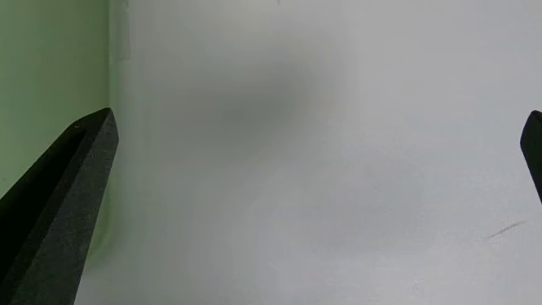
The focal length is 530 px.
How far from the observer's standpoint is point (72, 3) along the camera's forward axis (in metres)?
0.27

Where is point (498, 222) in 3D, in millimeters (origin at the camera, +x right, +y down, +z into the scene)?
(117, 36, 271)

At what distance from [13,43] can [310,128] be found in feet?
0.52

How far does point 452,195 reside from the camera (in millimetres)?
272

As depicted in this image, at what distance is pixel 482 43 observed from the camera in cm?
27.4

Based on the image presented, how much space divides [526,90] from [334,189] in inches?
4.43

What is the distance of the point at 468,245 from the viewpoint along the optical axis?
271 millimetres

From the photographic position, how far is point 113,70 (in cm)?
27.1

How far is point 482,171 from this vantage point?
27.2 centimetres

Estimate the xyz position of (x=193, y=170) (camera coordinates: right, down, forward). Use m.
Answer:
(-0.040, 0.009, 0.271)

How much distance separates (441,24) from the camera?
0.27m

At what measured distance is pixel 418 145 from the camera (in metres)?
0.27

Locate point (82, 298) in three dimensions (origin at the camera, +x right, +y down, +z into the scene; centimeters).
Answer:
(-9.6, 7.4, 26.8)

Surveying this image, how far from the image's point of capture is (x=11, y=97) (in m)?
0.27

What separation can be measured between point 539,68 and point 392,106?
0.08m

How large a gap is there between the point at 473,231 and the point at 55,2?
0.24m

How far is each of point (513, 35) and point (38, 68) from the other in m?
0.25

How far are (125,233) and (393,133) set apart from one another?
14.6 cm
